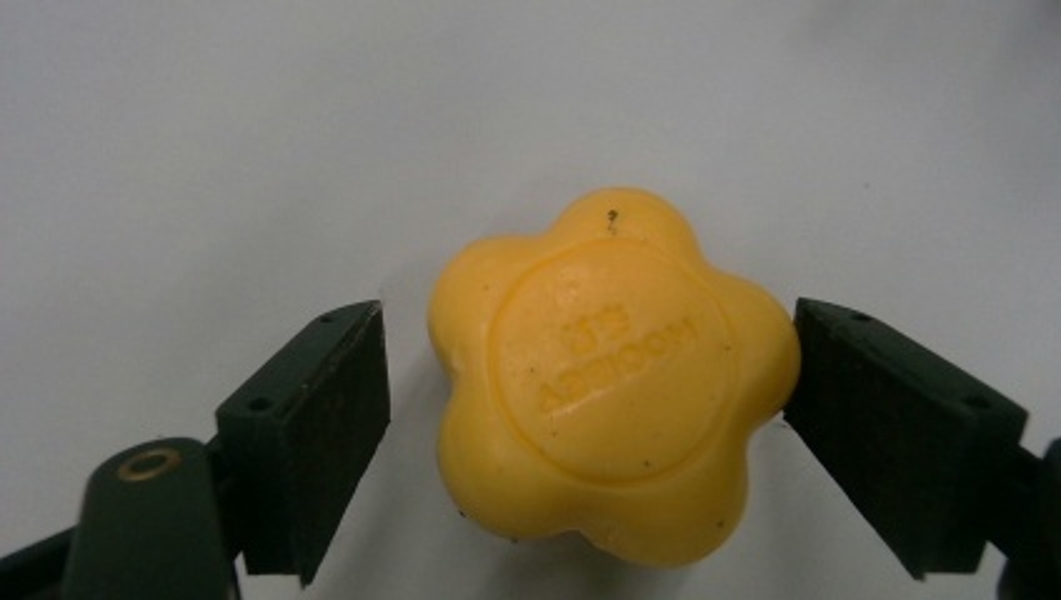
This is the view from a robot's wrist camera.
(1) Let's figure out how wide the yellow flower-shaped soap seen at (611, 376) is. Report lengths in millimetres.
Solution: 60 mm or so.
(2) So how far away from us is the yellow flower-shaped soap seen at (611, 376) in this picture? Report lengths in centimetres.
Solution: It's roughly 8.4 cm from the lens.
